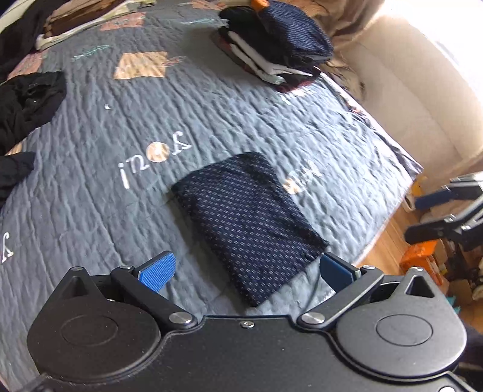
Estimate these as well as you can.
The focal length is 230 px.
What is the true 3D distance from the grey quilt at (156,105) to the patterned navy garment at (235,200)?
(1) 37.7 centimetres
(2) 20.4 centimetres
(1) 37.7 centimetres
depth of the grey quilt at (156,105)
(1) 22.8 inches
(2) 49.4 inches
(1) 22.8 inches
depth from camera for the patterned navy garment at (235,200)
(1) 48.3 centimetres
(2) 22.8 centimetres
(1) 48.3 centimetres
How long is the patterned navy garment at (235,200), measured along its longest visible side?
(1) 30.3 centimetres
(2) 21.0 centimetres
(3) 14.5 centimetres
(1) 30.3 centimetres
